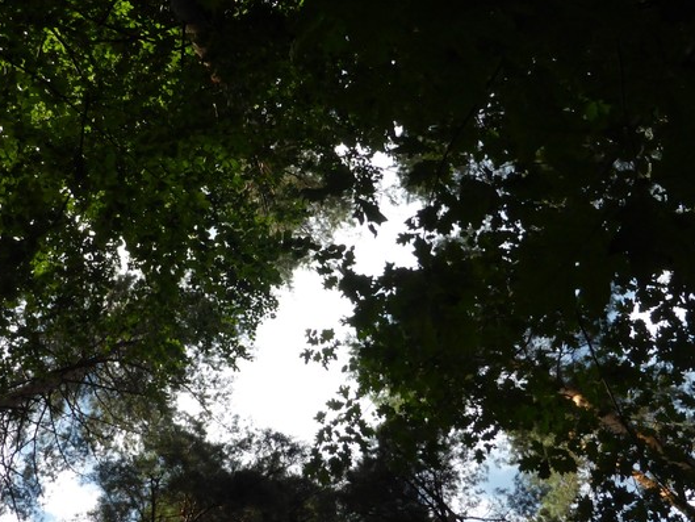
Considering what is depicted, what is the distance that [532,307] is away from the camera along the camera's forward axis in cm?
123

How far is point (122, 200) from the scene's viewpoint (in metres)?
4.54

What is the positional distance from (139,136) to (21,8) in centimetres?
135

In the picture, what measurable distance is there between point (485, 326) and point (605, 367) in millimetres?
1214

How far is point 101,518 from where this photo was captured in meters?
10.1

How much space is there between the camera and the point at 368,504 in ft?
33.1

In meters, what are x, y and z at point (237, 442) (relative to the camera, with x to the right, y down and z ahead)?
(-2.47, 4.04, 10.56)

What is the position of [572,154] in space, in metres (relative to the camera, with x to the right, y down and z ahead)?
(0.63, -0.30, 1.49)

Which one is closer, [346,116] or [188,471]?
[346,116]

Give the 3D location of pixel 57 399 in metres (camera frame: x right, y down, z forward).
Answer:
(-5.62, 2.67, 8.87)

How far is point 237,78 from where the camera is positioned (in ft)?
14.2

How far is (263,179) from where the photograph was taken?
6829 millimetres

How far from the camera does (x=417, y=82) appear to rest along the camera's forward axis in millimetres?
2327

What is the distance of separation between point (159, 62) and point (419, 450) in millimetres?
4828

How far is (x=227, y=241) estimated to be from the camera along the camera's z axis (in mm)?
7454

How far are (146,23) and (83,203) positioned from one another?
7.13 ft

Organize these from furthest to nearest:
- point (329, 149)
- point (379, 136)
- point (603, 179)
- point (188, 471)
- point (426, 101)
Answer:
point (188, 471) → point (329, 149) → point (379, 136) → point (426, 101) → point (603, 179)

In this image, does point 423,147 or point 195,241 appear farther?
point 195,241

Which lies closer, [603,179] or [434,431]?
[603,179]

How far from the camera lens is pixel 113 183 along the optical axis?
175 inches

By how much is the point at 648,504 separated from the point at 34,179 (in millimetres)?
5886

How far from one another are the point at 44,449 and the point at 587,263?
1067cm

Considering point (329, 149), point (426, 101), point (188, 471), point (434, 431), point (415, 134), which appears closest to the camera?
point (426, 101)
